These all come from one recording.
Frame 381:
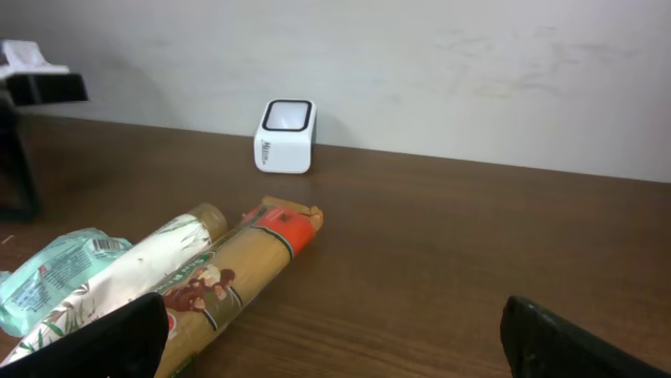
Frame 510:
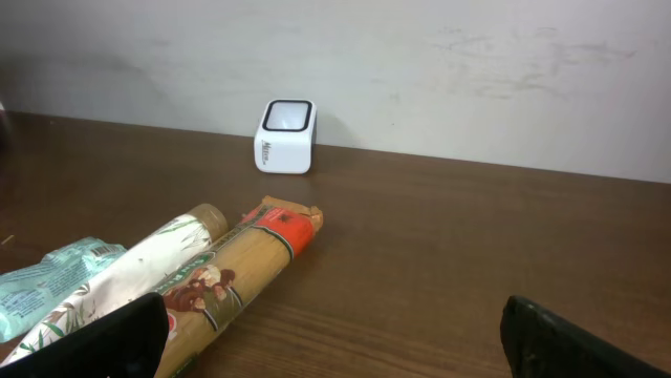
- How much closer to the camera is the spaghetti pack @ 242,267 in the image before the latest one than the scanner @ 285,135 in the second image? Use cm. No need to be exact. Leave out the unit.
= 24
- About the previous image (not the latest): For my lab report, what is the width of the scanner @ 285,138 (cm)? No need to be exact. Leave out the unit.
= 10
